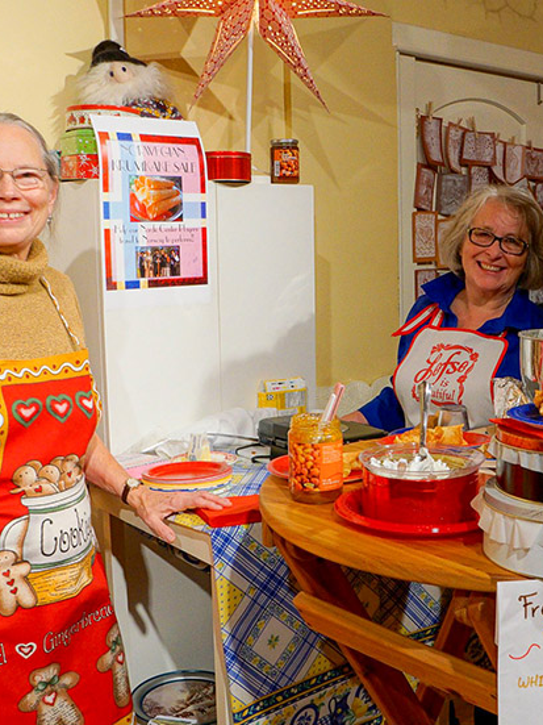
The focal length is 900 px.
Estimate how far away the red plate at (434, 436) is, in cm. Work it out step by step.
Edge pixels: (385, 437), (484, 440)
Physical size ≈ 20.3 cm
Apparent size = sqrt((484 - 385)^2 + (440 - 437)^2) = 99 px
Depth = focal length * physical size / apparent size = 900 * 20.3 / 99 = 184.5 cm
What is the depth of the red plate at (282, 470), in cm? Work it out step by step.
Edge pixels: (267, 467), (361, 471)
Physical size ≈ 19.5 cm
Apparent size = sqrt((361 - 267)^2 + (471 - 467)^2) = 94 px
Depth = focal length * physical size / apparent size = 900 * 19.5 / 94 = 186.7 cm
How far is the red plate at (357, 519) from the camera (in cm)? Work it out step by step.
Edge pixels: (337, 498), (476, 530)
Physical size ≈ 22.2 cm
Apparent size = sqrt((476 - 337)^2 + (530 - 498)^2) = 143 px
Depth = focal length * physical size / apparent size = 900 * 22.2 / 143 = 139.7 cm
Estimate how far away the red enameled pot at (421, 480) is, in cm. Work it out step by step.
Edge pixels: (362, 483), (479, 483)
Physical size ≈ 18.5 cm
Apparent size = 479 - 362 = 117 px
Depth = focal length * physical size / apparent size = 900 * 18.5 / 117 = 142.3 cm
